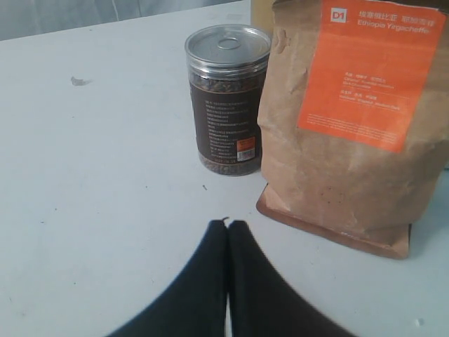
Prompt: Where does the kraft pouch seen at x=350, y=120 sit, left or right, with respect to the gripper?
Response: Right

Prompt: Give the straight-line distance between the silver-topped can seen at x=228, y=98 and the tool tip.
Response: 169 mm

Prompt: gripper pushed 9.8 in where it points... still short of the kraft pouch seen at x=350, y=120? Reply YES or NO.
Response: NO

